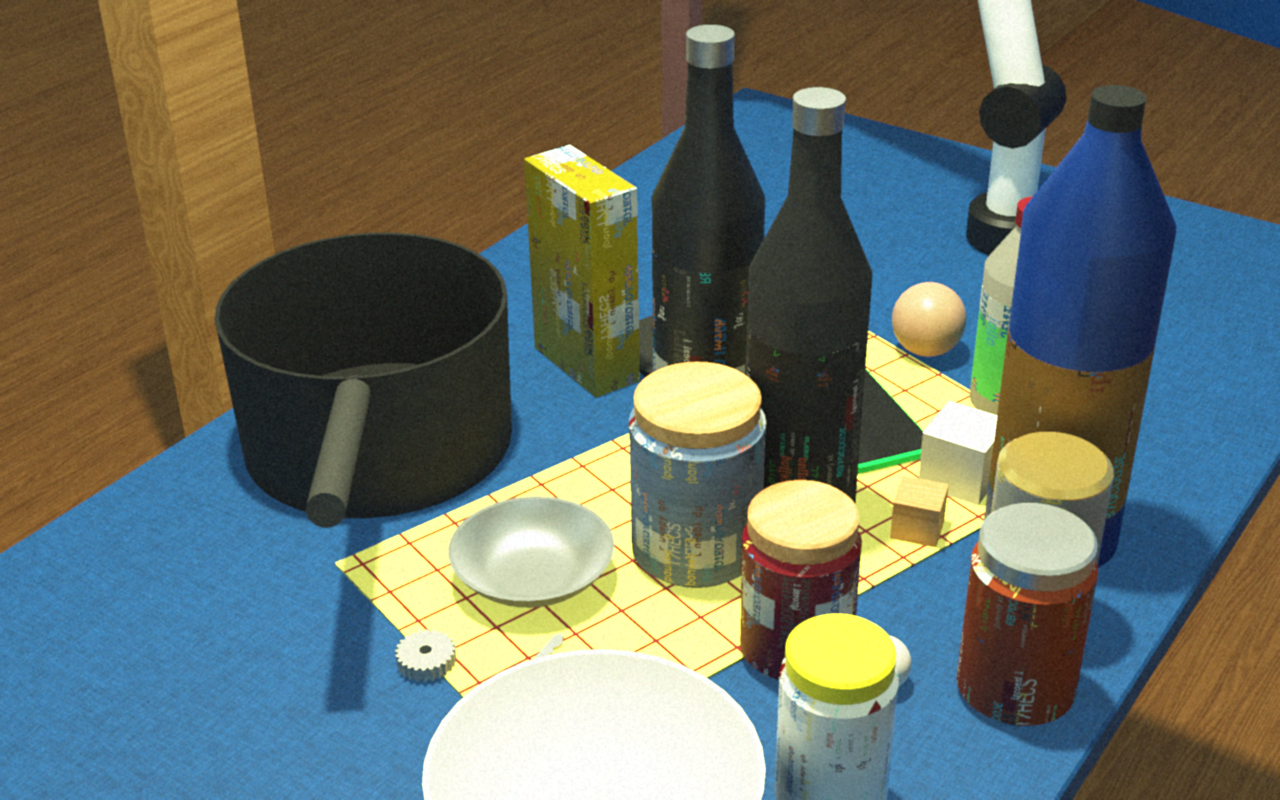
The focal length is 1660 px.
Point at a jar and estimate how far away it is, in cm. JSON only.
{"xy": [694, 471], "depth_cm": 100.5}
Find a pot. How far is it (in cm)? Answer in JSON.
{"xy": [359, 332], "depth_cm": 127.1}
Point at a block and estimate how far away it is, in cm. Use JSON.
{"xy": [919, 511], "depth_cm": 108.3}
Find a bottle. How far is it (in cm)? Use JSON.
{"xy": [811, 312], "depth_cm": 99.7}
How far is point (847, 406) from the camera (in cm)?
104.5
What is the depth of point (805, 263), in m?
0.99
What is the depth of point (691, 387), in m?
1.03
